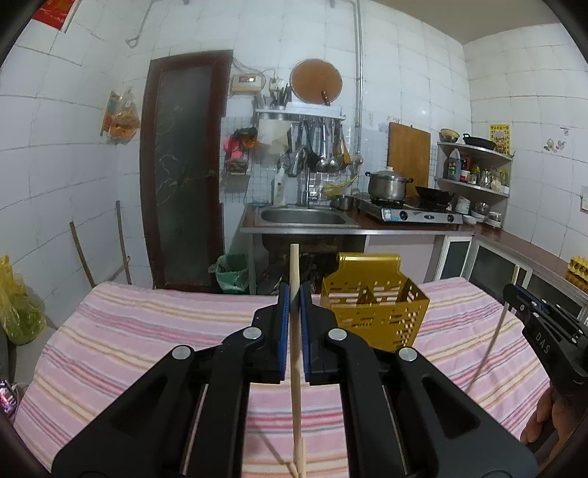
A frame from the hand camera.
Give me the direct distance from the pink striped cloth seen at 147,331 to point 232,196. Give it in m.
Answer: About 1.27 meters
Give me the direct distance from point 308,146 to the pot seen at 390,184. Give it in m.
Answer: About 0.57 meters
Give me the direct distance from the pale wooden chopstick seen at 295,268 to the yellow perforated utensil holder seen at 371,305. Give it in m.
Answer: About 0.18 meters
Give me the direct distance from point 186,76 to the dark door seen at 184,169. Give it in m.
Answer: About 0.71 meters
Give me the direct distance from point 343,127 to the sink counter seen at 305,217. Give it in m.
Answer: About 0.73 meters
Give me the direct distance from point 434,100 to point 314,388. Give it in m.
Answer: About 2.21 meters
